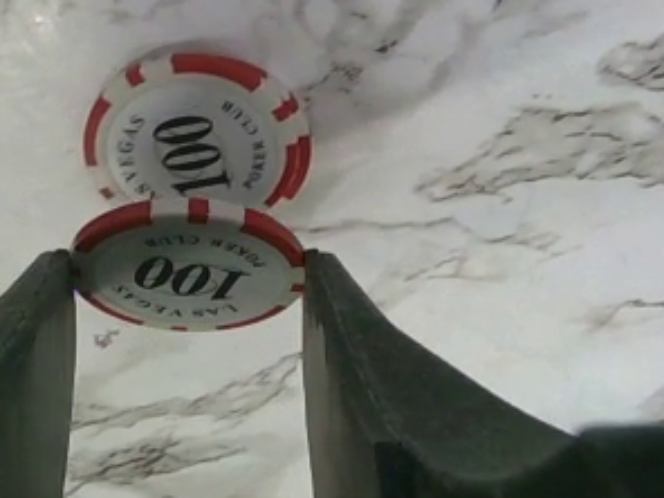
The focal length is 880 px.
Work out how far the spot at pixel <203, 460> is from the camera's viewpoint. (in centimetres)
Approximately 23.7 cm.

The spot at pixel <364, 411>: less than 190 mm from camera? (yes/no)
yes

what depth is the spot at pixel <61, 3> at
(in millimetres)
About 146 mm.

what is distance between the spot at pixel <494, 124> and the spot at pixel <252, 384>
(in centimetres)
The distance is about 8.9 cm.

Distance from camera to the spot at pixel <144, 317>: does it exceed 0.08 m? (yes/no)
yes

